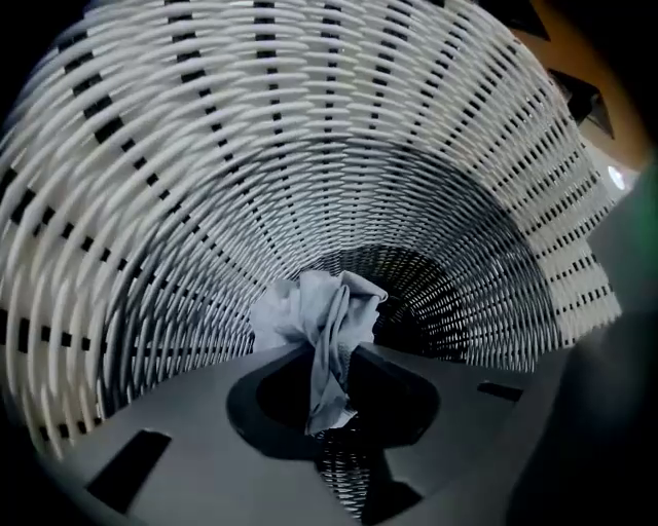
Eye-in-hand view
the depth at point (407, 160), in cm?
12.5
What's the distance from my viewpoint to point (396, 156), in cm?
12.2
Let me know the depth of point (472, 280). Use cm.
20.2
